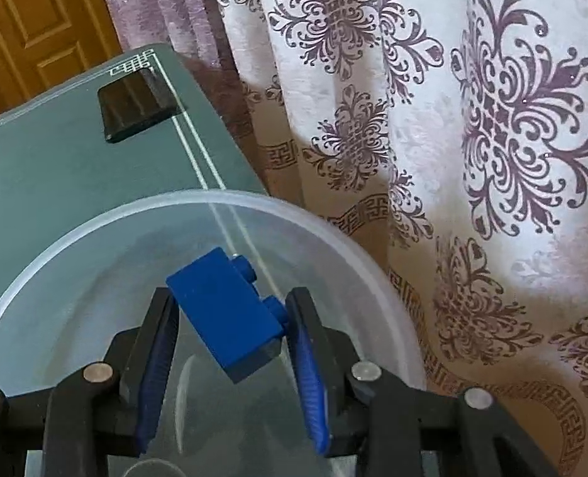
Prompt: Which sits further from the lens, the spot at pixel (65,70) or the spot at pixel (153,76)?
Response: the spot at pixel (65,70)

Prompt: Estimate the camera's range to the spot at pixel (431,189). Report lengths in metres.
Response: 0.300 m

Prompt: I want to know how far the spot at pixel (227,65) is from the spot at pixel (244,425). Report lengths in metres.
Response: 0.514 m

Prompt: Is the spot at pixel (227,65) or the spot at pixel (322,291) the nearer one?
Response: the spot at pixel (322,291)

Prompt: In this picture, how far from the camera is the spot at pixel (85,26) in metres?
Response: 1.012 m

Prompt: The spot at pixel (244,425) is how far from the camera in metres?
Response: 0.162 m

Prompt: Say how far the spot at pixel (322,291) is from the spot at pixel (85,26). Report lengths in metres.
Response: 1.298 m

